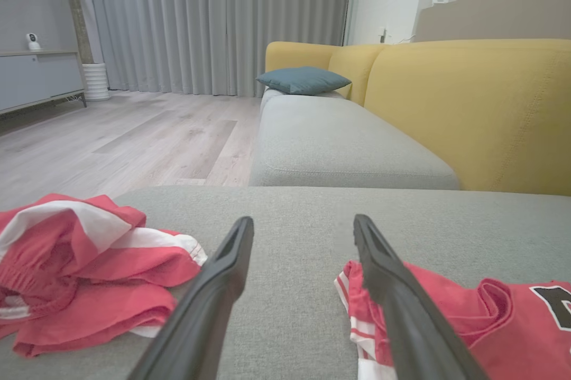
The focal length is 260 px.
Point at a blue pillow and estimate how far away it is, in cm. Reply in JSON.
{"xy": [298, 81], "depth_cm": 159.9}
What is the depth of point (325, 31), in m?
3.29
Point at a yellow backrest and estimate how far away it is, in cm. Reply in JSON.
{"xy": [514, 104], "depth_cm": 58.6}
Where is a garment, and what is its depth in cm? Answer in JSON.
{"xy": [70, 271], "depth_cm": 19.7}
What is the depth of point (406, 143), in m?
0.82
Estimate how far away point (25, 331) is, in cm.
18.5
